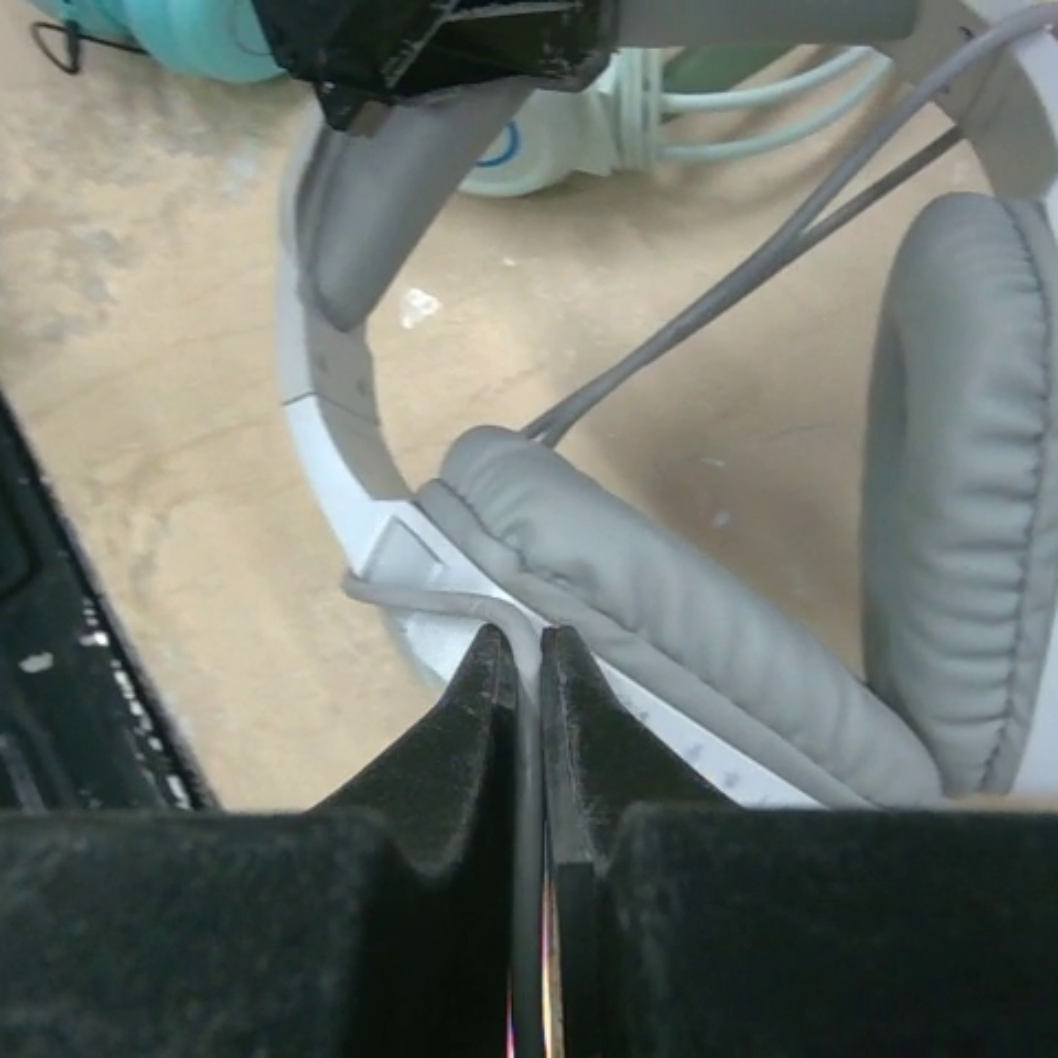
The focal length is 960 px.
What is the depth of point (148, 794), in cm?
39.2
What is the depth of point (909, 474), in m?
0.182
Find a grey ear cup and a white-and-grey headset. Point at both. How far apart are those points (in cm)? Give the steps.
Grey ear cup: pixel (979, 358), depth ≈ 16.3 cm
White-and-grey headset: pixel (1045, 373), depth ≈ 16.0 cm
Gap in the image plane ≈ 1.0 cm
Depth gap = 16.3 - 16.0 = 0.3 cm
Total distance = √(gap in the image plane² + depth gap²) = √(1.0² + 0.3²) = 1.0 cm
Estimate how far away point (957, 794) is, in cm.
19.1
